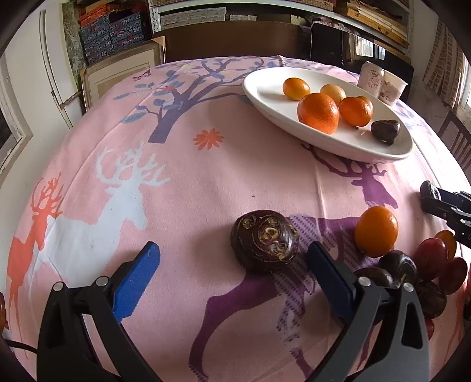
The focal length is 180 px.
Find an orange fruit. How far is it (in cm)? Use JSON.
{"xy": [318, 110], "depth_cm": 14.0}
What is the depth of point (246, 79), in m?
0.207
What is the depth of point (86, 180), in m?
0.149
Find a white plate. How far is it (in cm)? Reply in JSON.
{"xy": [262, 86], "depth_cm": 22.9}
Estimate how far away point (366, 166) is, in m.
0.159
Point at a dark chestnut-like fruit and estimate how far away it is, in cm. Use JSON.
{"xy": [264, 239], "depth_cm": 9.9}
